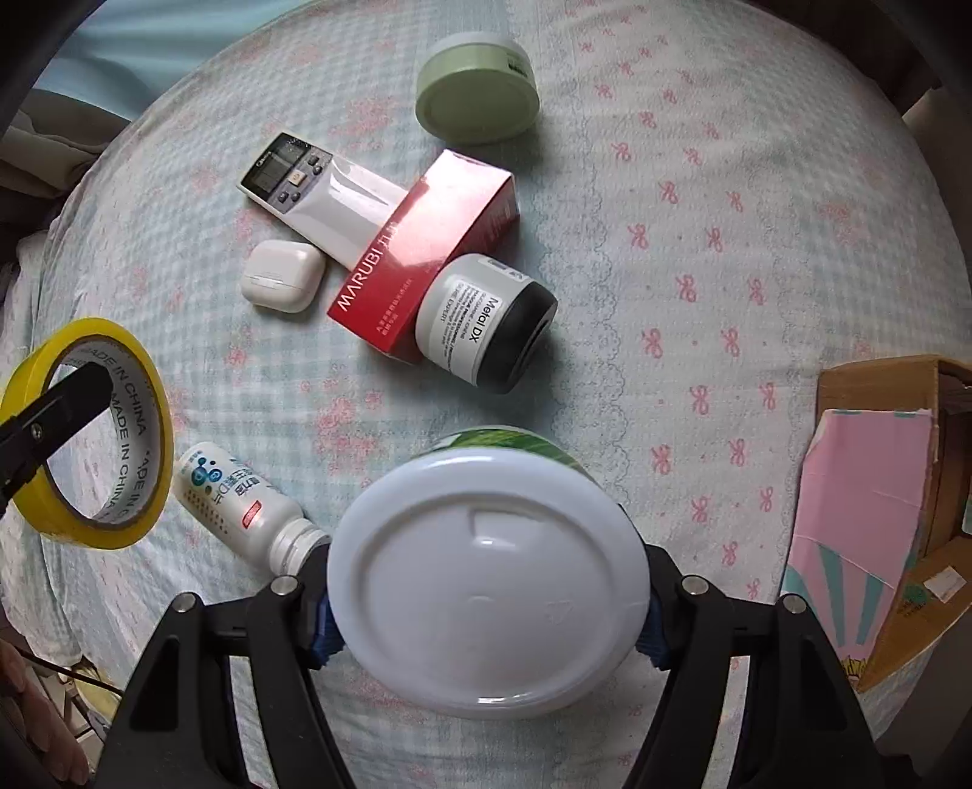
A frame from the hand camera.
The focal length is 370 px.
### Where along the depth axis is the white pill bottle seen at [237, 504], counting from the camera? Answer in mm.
About 188 mm from the camera.

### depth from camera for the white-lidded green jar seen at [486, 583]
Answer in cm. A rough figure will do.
That's 7 cm.

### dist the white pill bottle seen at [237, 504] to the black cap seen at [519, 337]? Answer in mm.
My estimate is 193 mm.

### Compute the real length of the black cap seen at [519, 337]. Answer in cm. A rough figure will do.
Around 6 cm, longest side.

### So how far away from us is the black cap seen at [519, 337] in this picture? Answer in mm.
It's roughly 165 mm from the lens.

